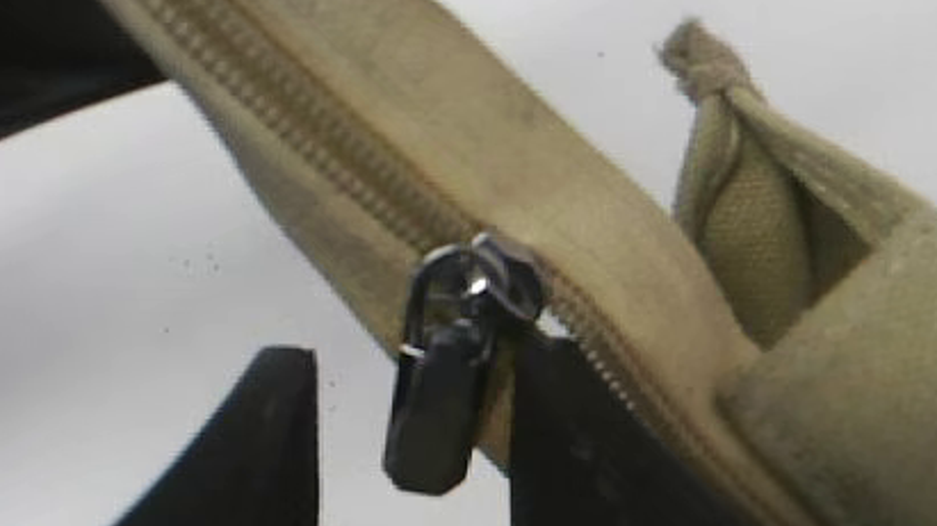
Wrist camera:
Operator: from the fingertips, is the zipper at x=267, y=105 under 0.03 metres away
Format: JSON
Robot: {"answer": false}
